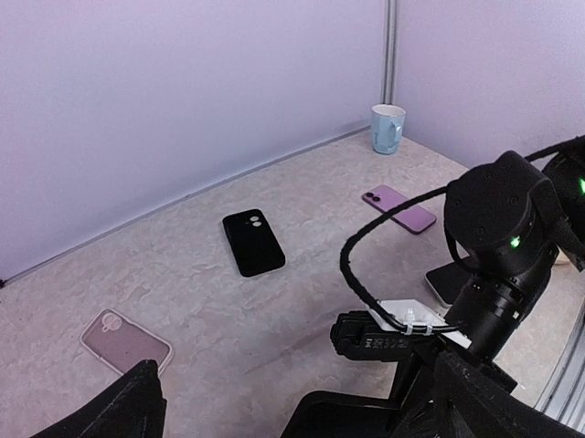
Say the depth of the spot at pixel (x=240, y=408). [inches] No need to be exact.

Roughly 13 inches

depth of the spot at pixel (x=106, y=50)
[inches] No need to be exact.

Roughly 17 inches

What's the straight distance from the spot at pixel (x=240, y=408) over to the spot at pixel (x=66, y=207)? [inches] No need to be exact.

Roughly 20 inches

